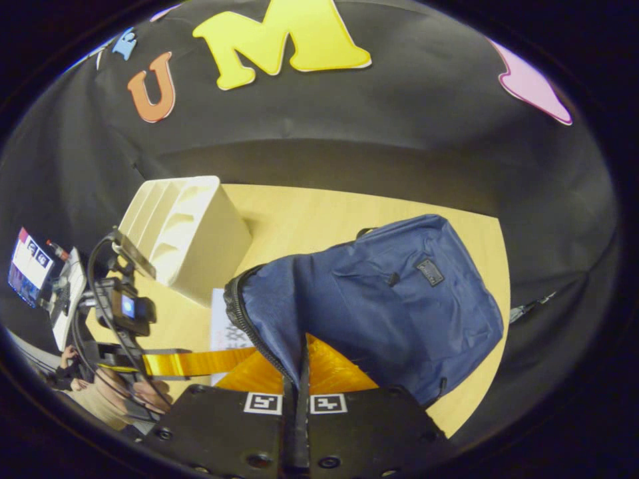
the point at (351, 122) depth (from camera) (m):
0.337
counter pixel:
(298, 219)
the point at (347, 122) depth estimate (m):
0.341
